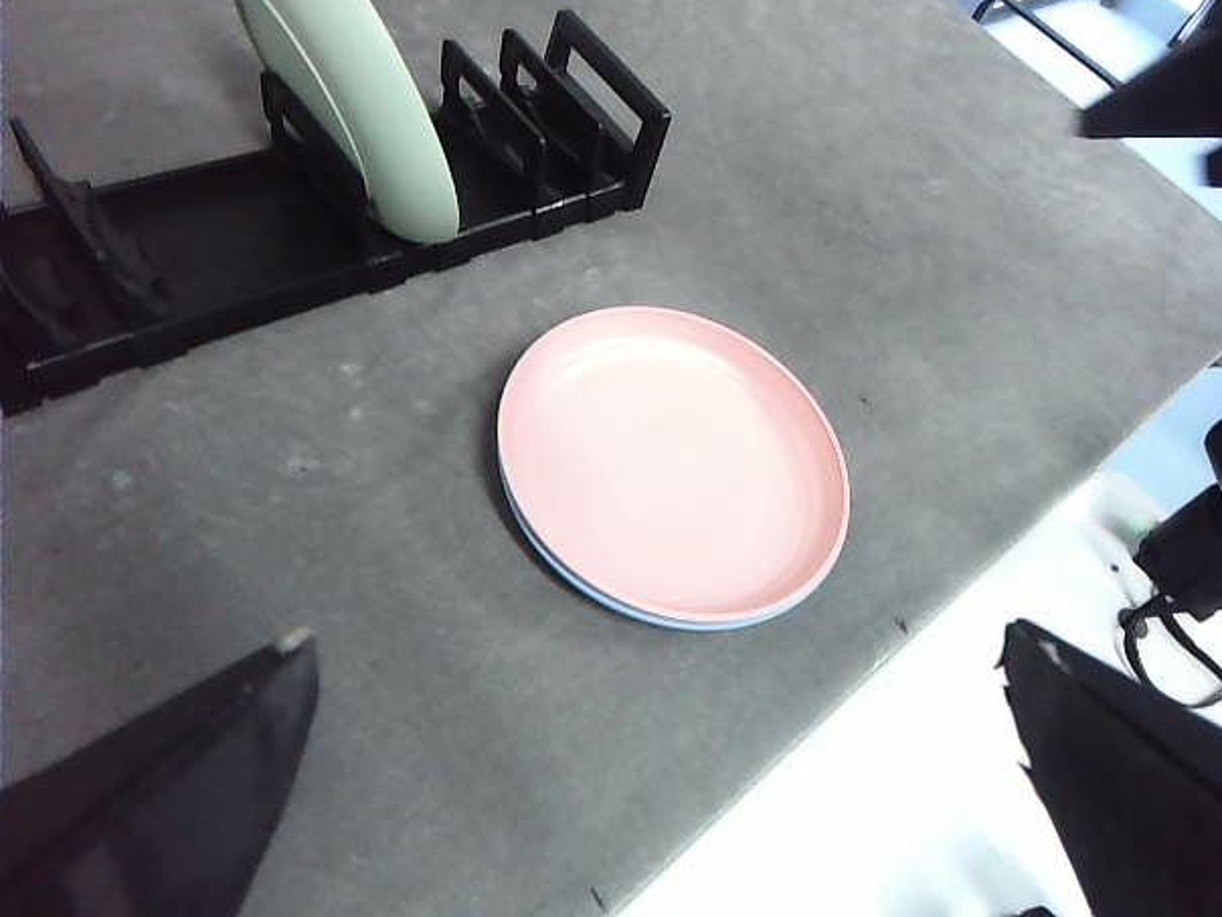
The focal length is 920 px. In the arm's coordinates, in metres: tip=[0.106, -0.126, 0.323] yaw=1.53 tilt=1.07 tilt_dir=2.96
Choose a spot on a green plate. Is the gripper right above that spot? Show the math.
Green plate: pixel (346, 88)
Spot straight below the gripper: below the image
Offset right in the image: about -0.113 m
Offset up in the image: about 0.332 m
Image right, in the arm's axes = (cos(yaw), sin(yaw)) = (cos(1.53), sin(1.53)) = (0.041, 0.999)
Image up, in the arm's axes = (-sin(yaw), cos(yaw)) = (-0.999, 0.041)
Move = offset right * image right + offset up * image up = -0.113 * (0.041, 0.999) + 0.332 * (-0.999, 0.041) = (-0.336, -0.099) m
New position = tip + move = (0.106, -0.126) + (-0.336, -0.099) = (-0.230, -0.225) m
Length of the move = sqrt((-0.336)^2 + (-0.099)^2) = 0.350 m
Lined up (within 0.02 m)? 0.350 >= 0.02, so no
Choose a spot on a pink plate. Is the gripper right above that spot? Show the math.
Pink plate: pixel (672, 462)
Spot straight below the gripper: below the image
Offset right in the image: about 0.079 m
Offset up in the image: about 0.267 m
Image right, in the arm's axes = (cos(yaw), sin(yaw)) = (cos(1.53), sin(1.53)) = (0.041, 0.999)
Image up, in the arm's axes = (-sin(yaw), cos(yaw)) = (-0.999, 0.041)
Move = offset right * image right + offset up * image up = 0.079 * (0.041, 0.999) + 0.267 * (-0.999, 0.041) = (-0.263, 0.090) m
New position = tip + move = (0.106, -0.126) + (-0.263, 0.090) = (-0.157, -0.036) m
Length of the move = sqrt((-0.263)^2 + 0.090^2) = 0.278 m
Lined up (within 0.02 m)? 0.278 >= 0.02, so no
